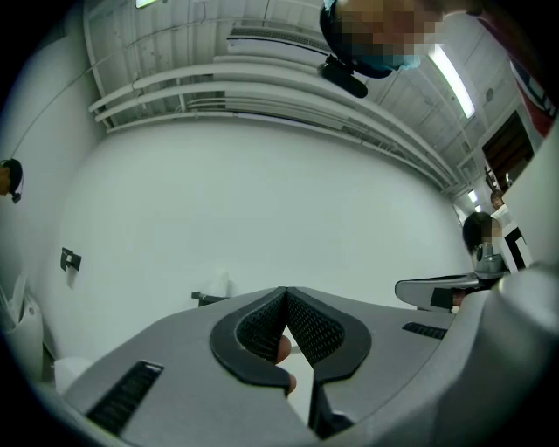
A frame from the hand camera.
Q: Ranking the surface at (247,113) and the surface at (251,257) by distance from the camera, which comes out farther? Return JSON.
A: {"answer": "surface at (247,113)"}
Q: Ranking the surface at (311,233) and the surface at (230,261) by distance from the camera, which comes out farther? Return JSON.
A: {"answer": "surface at (311,233)"}
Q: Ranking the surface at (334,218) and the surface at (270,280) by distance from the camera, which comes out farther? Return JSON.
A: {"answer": "surface at (334,218)"}
